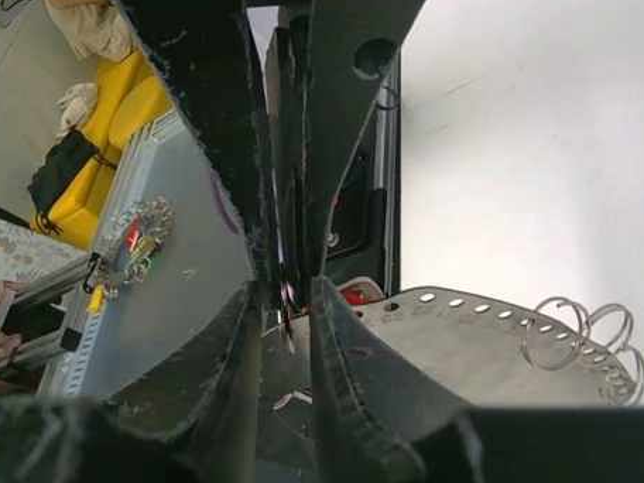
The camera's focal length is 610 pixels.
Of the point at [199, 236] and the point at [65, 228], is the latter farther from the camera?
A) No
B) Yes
B) Yes
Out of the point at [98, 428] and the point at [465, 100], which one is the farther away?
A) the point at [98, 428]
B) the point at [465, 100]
B) the point at [465, 100]
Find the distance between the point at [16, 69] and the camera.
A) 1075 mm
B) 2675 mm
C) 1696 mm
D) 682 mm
B) 2675 mm
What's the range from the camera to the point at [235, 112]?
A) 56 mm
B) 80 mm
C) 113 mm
C) 113 mm
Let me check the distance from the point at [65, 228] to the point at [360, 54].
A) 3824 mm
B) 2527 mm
B) 2527 mm
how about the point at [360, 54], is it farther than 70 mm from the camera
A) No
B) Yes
B) Yes
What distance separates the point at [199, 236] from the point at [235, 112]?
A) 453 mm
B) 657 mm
B) 657 mm
